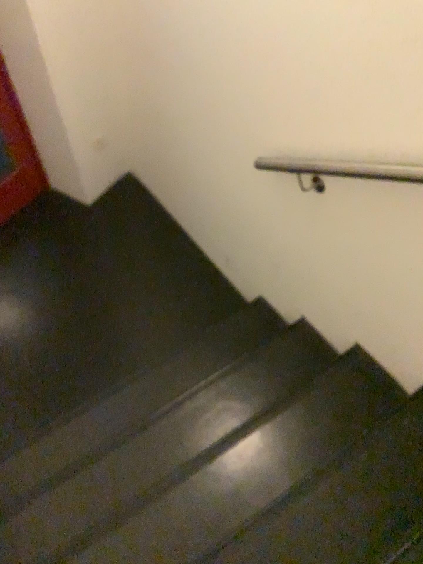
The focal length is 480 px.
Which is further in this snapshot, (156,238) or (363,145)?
(156,238)

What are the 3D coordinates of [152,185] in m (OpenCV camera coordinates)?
(-0.36, -0.56, 2.92)

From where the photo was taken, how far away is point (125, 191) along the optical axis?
3.00 meters

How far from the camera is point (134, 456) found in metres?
1.72

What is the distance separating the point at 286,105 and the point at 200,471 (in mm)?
1176

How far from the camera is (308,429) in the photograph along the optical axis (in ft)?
5.23

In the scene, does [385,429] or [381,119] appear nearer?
[381,119]

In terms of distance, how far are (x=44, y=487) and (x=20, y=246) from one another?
1492 mm

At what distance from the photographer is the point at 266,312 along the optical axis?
2.25m

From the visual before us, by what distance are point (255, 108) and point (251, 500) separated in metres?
1.26

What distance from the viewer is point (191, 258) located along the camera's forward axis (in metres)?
2.70

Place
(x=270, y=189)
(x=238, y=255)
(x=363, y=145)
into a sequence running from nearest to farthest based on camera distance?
(x=363, y=145) < (x=270, y=189) < (x=238, y=255)

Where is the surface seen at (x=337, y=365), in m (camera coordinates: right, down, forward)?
(0.47, 0.33, 1.75)

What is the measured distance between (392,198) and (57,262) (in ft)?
6.42

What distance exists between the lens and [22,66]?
7.48 ft

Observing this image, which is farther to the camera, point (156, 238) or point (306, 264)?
point (156, 238)

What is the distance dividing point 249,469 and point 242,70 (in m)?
1.29

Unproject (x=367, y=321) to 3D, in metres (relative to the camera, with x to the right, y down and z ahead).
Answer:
(0.55, 0.16, 1.66)

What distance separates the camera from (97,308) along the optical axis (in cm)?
250

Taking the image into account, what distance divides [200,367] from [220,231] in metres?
0.70

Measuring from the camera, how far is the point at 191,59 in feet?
5.93

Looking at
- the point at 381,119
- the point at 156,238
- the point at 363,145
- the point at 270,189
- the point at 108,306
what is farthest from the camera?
the point at 156,238

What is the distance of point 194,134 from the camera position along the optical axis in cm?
210
